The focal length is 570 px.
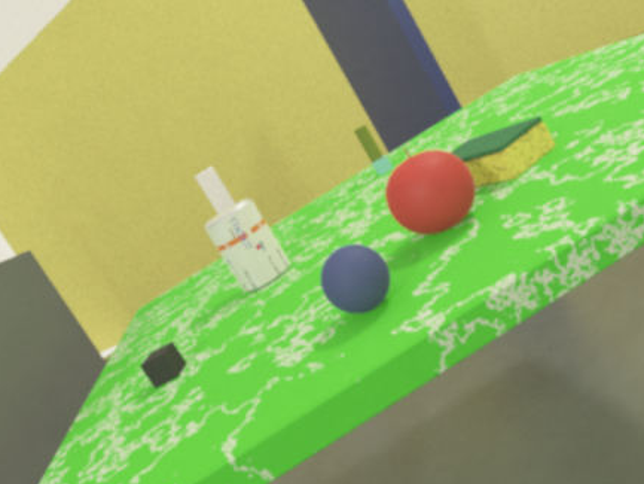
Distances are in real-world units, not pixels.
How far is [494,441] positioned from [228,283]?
85.5 centimetres

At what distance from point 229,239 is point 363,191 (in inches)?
13.65

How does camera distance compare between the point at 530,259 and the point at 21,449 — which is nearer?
the point at 530,259

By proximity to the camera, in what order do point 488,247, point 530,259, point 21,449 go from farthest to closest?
point 21,449
point 488,247
point 530,259

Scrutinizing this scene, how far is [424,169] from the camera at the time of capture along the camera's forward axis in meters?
0.524

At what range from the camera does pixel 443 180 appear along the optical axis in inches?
20.42

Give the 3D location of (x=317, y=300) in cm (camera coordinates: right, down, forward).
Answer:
(-0.5, 5.8, 57.6)

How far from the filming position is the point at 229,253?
740 mm

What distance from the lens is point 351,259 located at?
0.449m

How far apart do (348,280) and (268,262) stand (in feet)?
1.024

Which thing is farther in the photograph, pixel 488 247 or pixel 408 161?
pixel 408 161

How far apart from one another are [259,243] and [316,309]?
211 mm

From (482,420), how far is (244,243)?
3.372 feet

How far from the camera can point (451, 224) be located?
53.8cm

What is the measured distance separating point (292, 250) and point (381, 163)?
0.950 feet

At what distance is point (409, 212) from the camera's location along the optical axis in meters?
0.531

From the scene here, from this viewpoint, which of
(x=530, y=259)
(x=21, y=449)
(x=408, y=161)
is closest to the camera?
(x=530, y=259)

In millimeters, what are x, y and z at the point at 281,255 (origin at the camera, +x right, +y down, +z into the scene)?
(-54, 18, 762)

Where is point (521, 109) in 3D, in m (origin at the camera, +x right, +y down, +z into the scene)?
(0.306, -0.205, 0.907)

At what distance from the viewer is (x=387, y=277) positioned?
45.8 centimetres

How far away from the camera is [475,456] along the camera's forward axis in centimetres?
139.9

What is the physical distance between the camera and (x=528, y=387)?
5.022 feet
